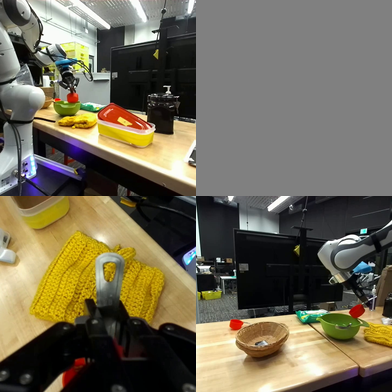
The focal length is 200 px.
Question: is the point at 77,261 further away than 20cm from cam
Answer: Yes.

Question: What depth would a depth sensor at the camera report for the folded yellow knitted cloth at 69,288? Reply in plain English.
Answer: The photo places the folded yellow knitted cloth at 69,288 at a depth of 32.0cm.

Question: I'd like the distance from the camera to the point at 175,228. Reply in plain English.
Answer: The distance between the camera and the point at 175,228 comes out to 59.8cm.

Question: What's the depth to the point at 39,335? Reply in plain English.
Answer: Measured from the camera, the point at 39,335 is 10.7cm away.

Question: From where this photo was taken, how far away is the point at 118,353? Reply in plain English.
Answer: The estimated depth of the point at 118,353 from the camera is 9.4cm.

